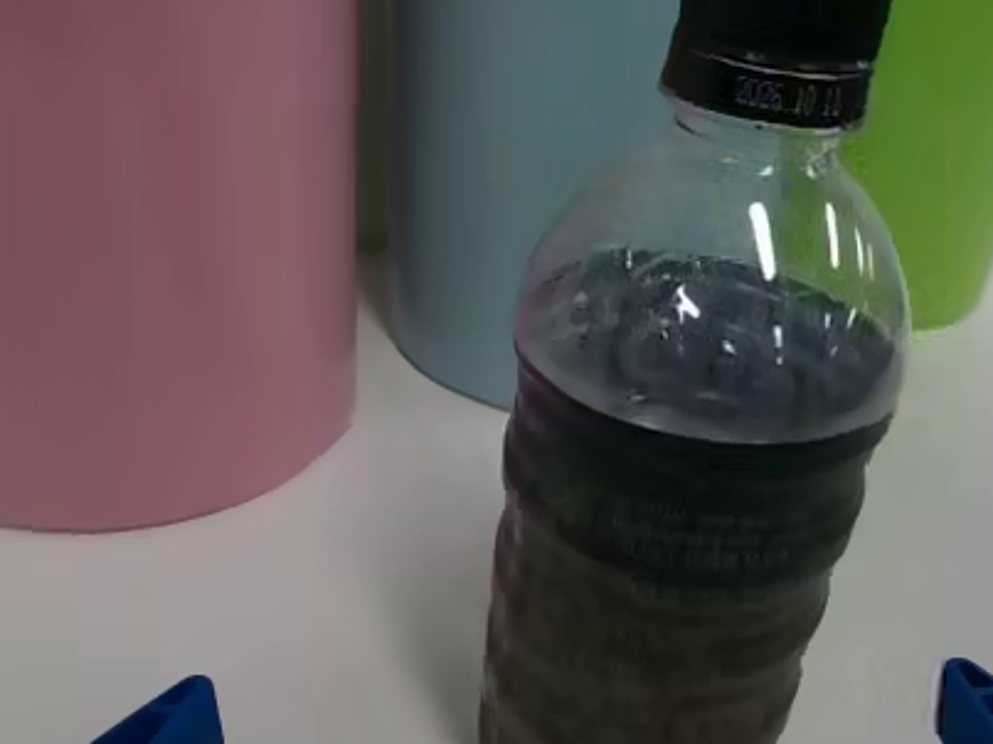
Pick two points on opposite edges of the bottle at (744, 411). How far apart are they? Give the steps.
Real span ≈ 6.0 cm
Edges: (519, 388), (884, 426)
Apparent span = √((884 − 519)² + (426 − 388)²) = 367 px
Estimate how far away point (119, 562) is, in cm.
27.0
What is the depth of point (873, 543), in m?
0.313
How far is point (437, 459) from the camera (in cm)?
32.8
